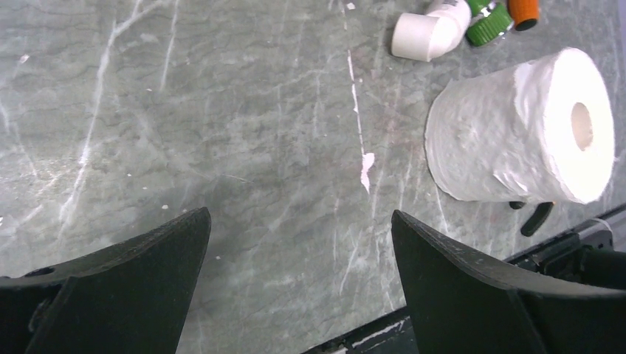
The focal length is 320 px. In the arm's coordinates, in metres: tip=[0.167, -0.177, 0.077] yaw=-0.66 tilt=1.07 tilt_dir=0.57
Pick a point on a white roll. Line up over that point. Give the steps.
White roll: at (520, 139)
Where the gripper would land: (247, 213)
Error right in the image ≈ 0.164 m
Error up in the image ≈ 0.054 m
Image right, in the arm's axes = (cos(yaw), sin(yaw)) = (cos(-0.66), sin(-0.66)) = (0.790, -0.613)
Image up, in the arm's axes = (-sin(yaw), cos(yaw)) = (0.613, 0.790)
Move = error right × image right + error up × image up = 0.164 × (0.790, -0.613) + 0.054 × (0.613, 0.790) = (0.163, -0.058) m
Target = tip + move = (0.167, -0.177) + (0.163, -0.058) = (0.330, -0.235) m
Length of the move = √(0.163² + (-0.058)²) = 0.173 m
Lined up before moving (within 0.02 m)? 0.173 ≥ 0.02, so no
